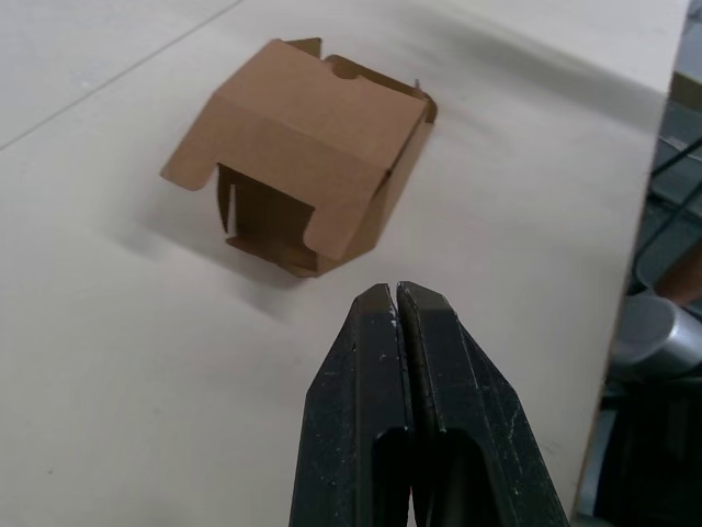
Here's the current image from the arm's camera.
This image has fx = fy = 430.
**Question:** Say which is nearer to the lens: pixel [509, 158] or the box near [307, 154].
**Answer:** box near [307, 154]

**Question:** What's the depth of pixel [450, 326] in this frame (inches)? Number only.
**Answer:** 2.9

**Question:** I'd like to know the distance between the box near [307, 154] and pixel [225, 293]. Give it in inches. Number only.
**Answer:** 3.1

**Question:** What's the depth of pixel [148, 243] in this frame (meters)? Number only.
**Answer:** 0.217

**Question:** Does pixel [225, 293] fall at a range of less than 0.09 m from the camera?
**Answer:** No

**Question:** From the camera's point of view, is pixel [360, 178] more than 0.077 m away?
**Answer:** Yes

